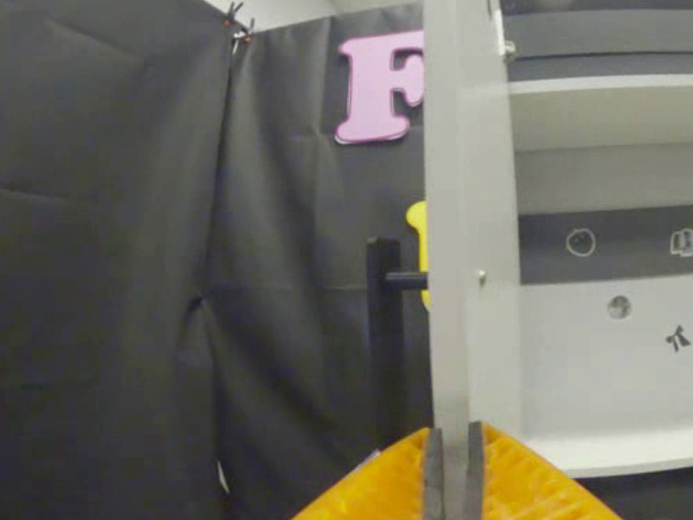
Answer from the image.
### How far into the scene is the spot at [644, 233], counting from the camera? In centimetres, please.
16.7 cm

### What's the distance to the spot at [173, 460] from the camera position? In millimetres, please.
241 mm

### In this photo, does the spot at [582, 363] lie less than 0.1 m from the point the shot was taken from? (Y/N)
N

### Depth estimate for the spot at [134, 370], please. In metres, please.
0.228 m

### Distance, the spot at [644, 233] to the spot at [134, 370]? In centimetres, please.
27.6 cm

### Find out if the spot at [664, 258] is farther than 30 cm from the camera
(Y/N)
N

